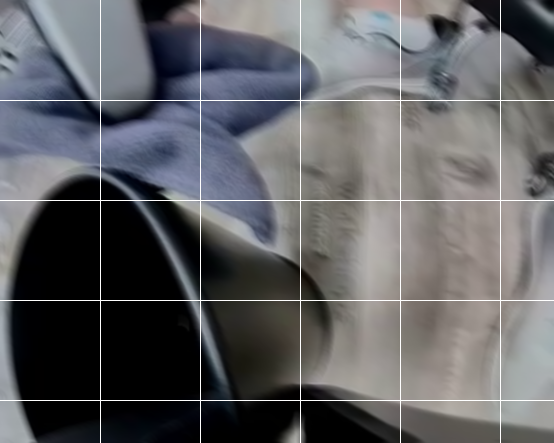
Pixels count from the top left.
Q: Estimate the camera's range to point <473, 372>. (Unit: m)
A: The depth is 0.183 m.
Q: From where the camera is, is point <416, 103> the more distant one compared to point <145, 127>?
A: Yes
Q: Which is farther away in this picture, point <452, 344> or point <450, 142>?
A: I'd go with point <450, 142>.
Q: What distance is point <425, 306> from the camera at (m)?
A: Estimated at 0.232 m.
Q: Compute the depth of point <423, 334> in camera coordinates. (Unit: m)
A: Approximately 0.221 m.
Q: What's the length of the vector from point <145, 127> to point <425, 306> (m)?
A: They're about 0.313 m apart.
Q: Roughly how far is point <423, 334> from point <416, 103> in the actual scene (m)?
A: approx 0.351 m
